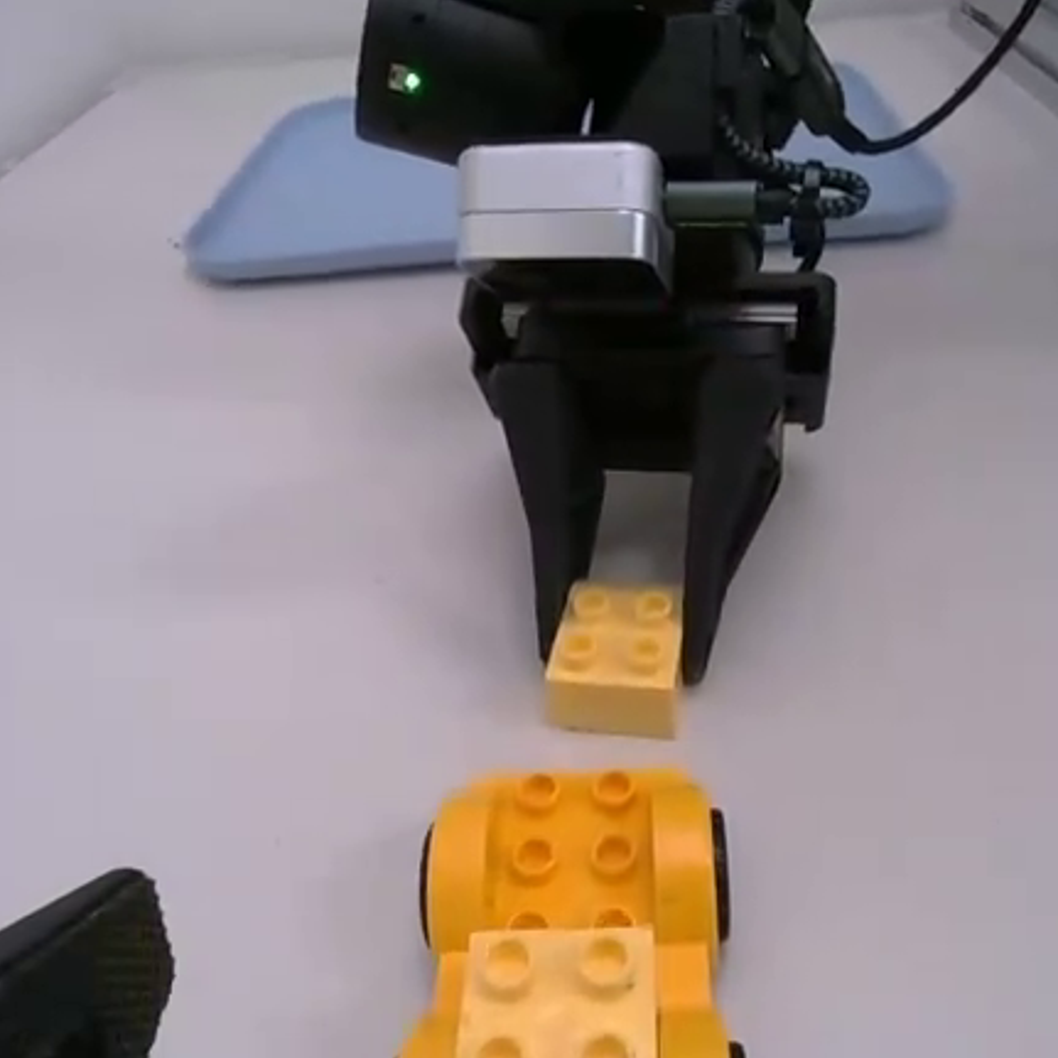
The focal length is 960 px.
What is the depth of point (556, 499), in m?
0.247
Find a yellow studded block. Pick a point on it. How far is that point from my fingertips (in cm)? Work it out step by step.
Where the fingertips would meet: at (630, 919), depth ≈ 9.5 cm
Yellow studded block: at (612, 683), depth ≈ 23.3 cm
Ahead = object depth - fingertip depth = 23.3 - 9.5 = 13.8 cm
Right of the fingertips ≈ -0.4 cm
Down from the fingertips ≈ -0.7 cm
Distance = sqrt(ahead^2 + right^2 + down^2) = sqrt(13.8^2 + (-0.4)^2 + (-0.7)^2) = 13.8 cm
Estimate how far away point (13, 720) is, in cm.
25.9
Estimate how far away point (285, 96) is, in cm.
70.7
